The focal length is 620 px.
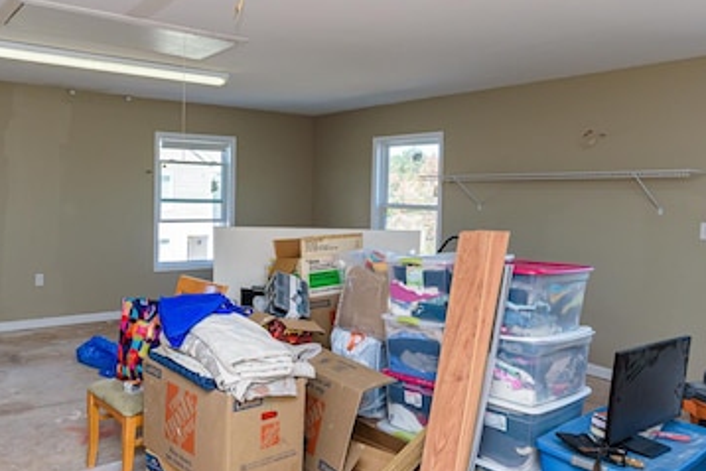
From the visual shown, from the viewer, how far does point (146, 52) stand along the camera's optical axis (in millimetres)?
4122

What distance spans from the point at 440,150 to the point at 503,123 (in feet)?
2.46

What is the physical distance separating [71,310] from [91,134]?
5.86 feet

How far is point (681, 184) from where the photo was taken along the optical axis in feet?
15.2

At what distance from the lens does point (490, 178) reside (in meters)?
5.79

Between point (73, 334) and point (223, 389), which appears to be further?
point (73, 334)

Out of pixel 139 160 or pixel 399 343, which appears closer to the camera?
pixel 399 343

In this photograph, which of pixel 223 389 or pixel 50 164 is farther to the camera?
pixel 50 164

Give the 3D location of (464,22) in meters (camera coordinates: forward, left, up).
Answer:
(3.60, -0.63, 1.23)

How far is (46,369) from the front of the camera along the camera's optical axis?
4.53 meters

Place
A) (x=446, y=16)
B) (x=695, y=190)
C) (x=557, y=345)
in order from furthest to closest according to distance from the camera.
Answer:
1. (x=695, y=190)
2. (x=446, y=16)
3. (x=557, y=345)

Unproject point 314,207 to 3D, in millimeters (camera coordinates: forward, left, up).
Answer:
(7808, 511, 355)

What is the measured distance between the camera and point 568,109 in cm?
526

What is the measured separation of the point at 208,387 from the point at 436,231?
168 inches

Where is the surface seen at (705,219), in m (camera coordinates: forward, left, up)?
(4.53, -2.37, 0.12)

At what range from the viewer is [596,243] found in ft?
16.8

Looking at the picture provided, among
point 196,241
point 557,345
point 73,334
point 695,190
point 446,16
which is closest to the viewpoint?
point 557,345

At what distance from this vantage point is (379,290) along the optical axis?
3.17 metres

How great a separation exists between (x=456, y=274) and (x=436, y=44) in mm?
2022

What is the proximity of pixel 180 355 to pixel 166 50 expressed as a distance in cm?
238

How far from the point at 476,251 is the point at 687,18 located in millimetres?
2030

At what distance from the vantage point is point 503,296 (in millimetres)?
2628

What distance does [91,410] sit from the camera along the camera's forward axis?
300 centimetres
